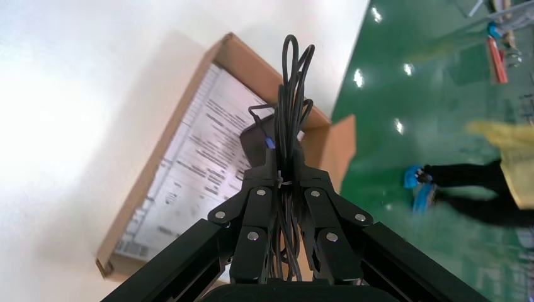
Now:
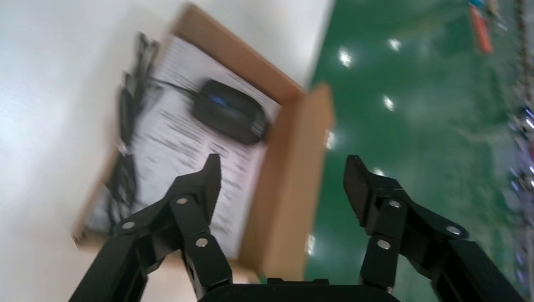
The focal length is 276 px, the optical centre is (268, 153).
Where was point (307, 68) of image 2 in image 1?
[335, 97]
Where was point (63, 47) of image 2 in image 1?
[106, 70]
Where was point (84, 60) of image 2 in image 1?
[124, 83]
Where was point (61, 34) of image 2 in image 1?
[105, 57]
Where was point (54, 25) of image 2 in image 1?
[100, 49]
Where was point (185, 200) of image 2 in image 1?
on the gripper
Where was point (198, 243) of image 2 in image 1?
on the gripper
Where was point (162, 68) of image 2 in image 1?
[196, 94]
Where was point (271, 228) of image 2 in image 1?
hidden
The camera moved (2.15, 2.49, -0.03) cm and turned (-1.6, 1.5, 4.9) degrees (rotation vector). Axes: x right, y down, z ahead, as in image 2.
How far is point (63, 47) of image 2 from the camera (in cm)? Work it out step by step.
Same point in image 1: (106, 70)
Lens distortion: small
With the camera's turn undone = (106, 70) rotated by (1.6, -1.5, -4.9) degrees = (88, 75)
Shift in y = 75 - 47 = 28 px
Pixels from centre = 75 - 153 = -78 px
Depth = (focal length * move down - pixels from centre * move ahead) / shift = (276 * 2.49 - (-78) * (-0.03)) / 28 = (687.24 - 2.34) / 28 = 684.9 / 28 = 24.5 cm
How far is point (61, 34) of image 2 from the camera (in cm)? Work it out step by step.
Same point in image 1: (105, 57)
Lens distortion: small
With the camera's turn undone = (105, 57) rotated by (1.6, -1.5, -4.9) degrees = (85, 62)
Shift in y = 62 - 34 = 28 px
Pixels from centre = 62 - 153 = -91 px
Depth = (focal length * move down - pixels from centre * move ahead) / shift = (276 * 2.49 - (-91) * (-0.03)) / 28 = (687.24 - 2.73) / 28 = 684.51 / 28 = 24.4 cm
